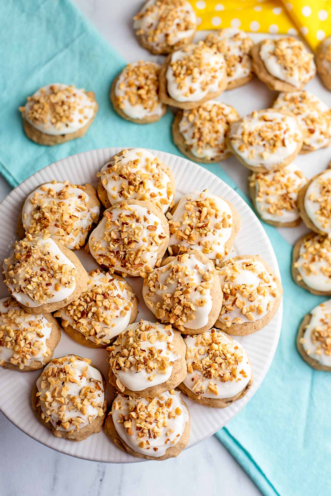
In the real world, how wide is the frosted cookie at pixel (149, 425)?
0.06 m

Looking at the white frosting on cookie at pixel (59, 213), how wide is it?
0.06 m

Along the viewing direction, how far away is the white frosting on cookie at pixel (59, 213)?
0.48 m

